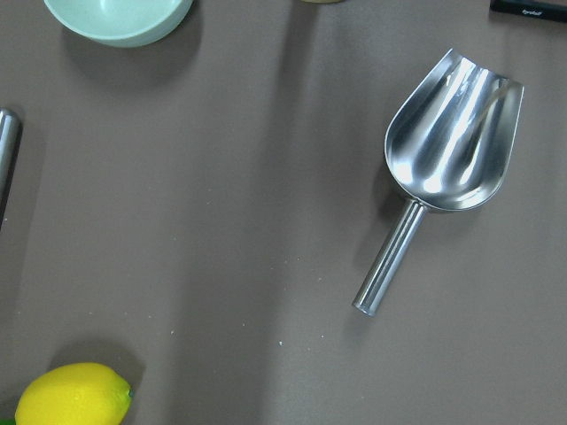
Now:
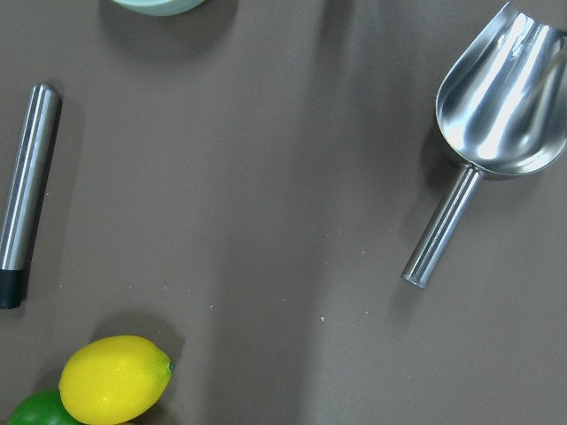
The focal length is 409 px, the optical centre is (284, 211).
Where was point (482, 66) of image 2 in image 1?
[430, 105]
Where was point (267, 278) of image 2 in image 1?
[228, 304]
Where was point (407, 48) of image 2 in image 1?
[361, 86]
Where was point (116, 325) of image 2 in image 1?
[75, 352]
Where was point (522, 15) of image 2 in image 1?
[465, 59]
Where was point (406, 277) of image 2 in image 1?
[356, 305]
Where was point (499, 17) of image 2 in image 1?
[444, 61]
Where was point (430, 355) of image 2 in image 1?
[381, 377]
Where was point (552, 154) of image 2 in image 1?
[489, 191]
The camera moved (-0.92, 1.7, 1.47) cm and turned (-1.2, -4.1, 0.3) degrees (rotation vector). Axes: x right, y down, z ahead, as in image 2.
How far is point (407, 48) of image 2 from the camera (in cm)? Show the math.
In image 1: (361, 86)
Lens distortion: small
Corrected for the turn = (361, 86) rotated by (1.2, 4.1, -0.3) degrees = (392, 74)
Parallax in y = 74 - 48 = 26 px
Pixels from centre = 74 - 211 = -137 px
Depth = (focal length * move down - pixels from centre * move ahead) / parallax = (409 * 1.7 - (-137) * 1.47) / 26 = (695.3 - (-201.39)) / 26 = 896.69 / 26 = 34.5 cm
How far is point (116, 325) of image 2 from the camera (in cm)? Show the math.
In image 1: (75, 352)
Lens distortion: small
Corrected for the turn = (75, 352) rotated by (1.2, 4.1, -0.3) degrees = (113, 339)
Parallax in y = 339 - 325 = 14 px
Pixels from centre = 339 - 211 = 128 px
Depth = (focal length * move down - pixels from centre * move ahead) / parallax = (409 * 1.7 - 128 * 1.47) / 14 = (695.3 - 188.16) / 14 = 507.14 / 14 = 36.2 cm
